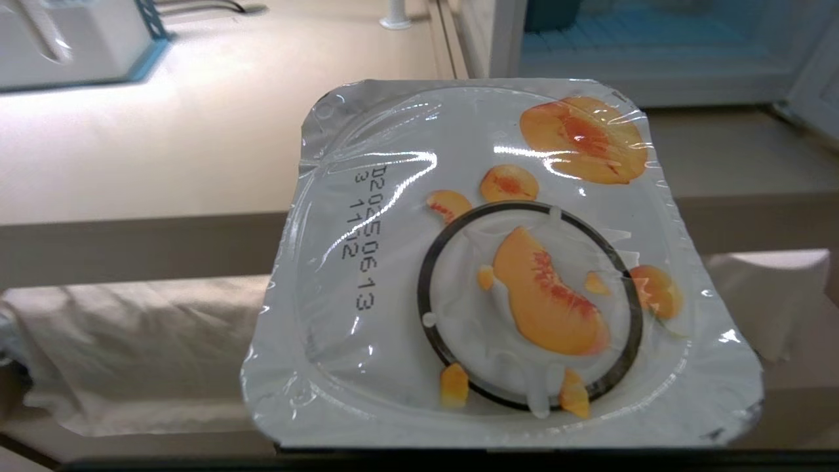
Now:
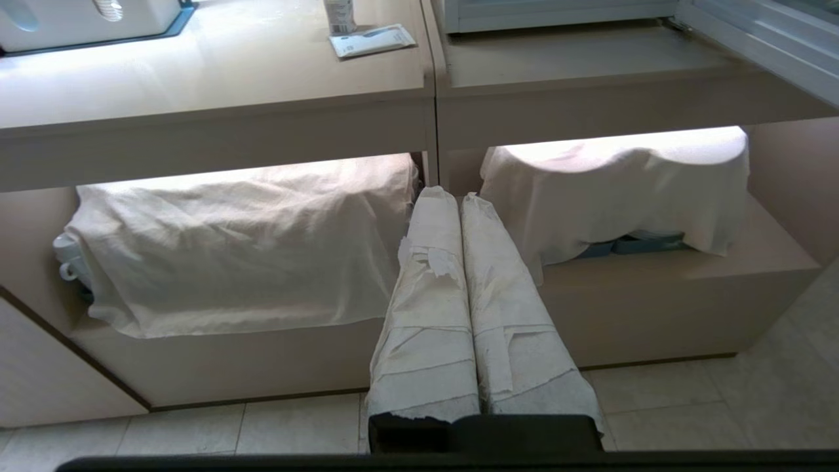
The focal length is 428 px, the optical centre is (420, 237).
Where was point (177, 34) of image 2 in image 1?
[146, 81]
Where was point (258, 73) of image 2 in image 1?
[239, 156]
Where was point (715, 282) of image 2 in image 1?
[776, 393]
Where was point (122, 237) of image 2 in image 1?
[69, 315]
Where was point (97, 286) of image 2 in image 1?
[37, 370]
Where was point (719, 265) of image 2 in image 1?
[781, 372]
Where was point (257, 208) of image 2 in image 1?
[238, 287]
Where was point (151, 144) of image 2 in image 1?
[86, 252]
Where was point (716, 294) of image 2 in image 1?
[773, 403]
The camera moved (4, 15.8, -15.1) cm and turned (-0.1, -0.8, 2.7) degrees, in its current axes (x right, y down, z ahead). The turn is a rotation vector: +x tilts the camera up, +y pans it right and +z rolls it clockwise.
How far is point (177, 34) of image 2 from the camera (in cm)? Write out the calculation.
In image 1: (146, 81)
Lens distortion: small
With the camera's turn undone = (146, 81) rotated by (0.1, 0.8, -2.7) degrees = (147, 94)
Shift in y = 94 - 34 = 60 px
Pixels from centre = 94 - 237 = -143 px
Depth = (focal length × move down - pixels from centre × move ahead) / shift = (428 × 15.8 - (-143) × (-15.1)) / 60 = (6762.4 - 2159.3) / 60 = 4603.1 / 60 = 76.7 cm
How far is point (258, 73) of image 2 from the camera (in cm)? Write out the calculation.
In image 1: (239, 156)
Lens distortion: small
With the camera's turn undone = (239, 156) rotated by (0.1, 0.8, -2.7) degrees = (242, 164)
Shift in y = 164 - 73 = 91 px
Pixels from centre = 164 - 237 = -73 px
Depth = (focal length × move down - pixels from centre × move ahead) / shift = (428 × 15.8 - (-73) × (-15.1)) / 91 = (6762.4 - 1102.3) / 91 = 5660.1 / 91 = 62.2 cm
